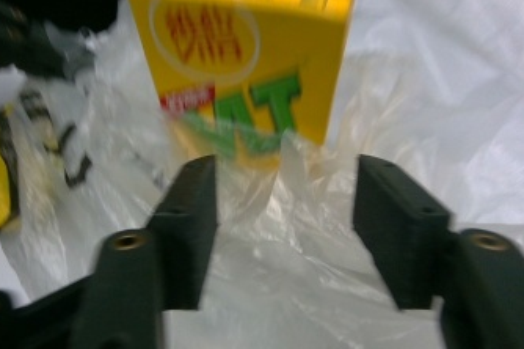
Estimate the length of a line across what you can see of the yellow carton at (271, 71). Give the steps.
Real size ≈ 6.3 cm
Edges: (151, 71), (339, 71)
Apparent size = 339 - 151 = 188 px
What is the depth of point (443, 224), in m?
0.070
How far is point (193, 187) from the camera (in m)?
0.084
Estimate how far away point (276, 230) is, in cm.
15.5
